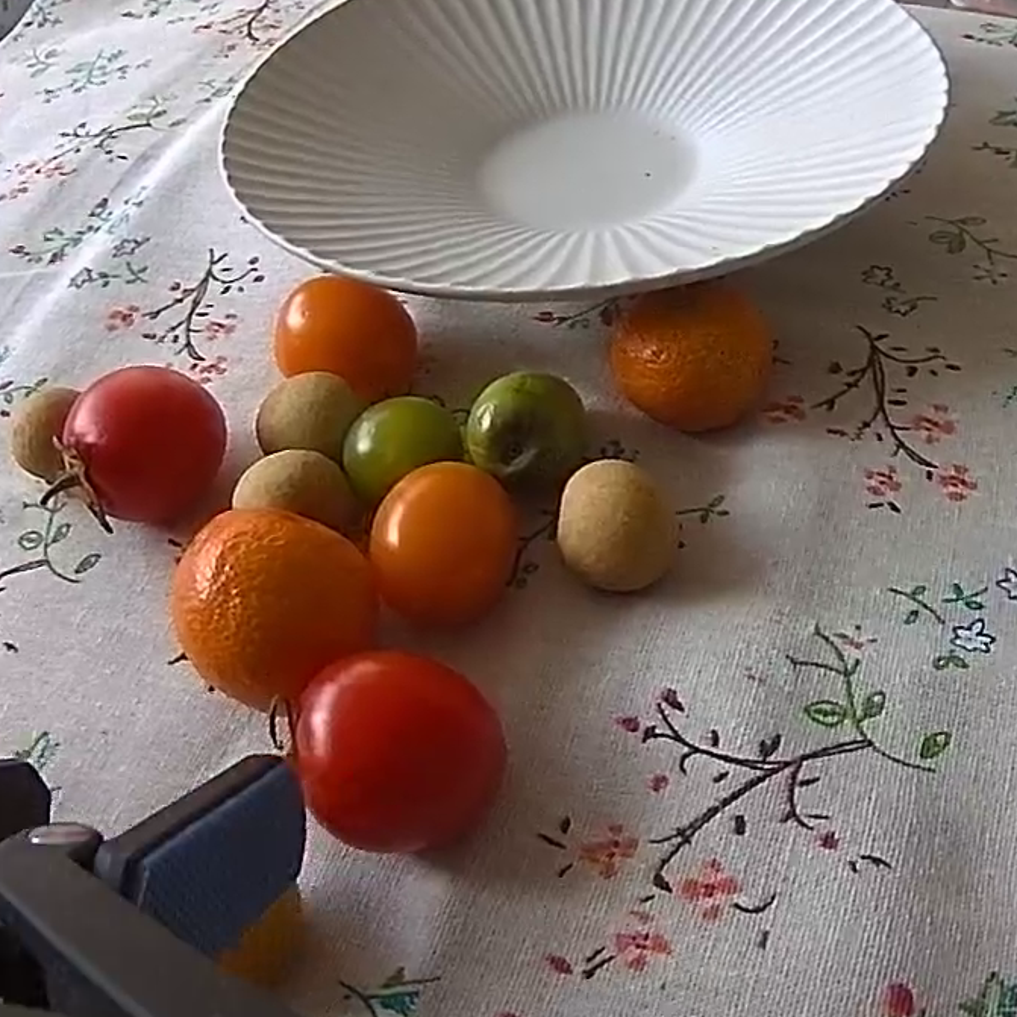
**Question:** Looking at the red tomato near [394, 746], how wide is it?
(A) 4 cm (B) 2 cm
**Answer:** (A)

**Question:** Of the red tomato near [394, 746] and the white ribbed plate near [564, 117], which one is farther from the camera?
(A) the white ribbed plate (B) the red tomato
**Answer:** (A)

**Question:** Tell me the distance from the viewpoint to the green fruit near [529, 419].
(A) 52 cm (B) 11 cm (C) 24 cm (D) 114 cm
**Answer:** (C)

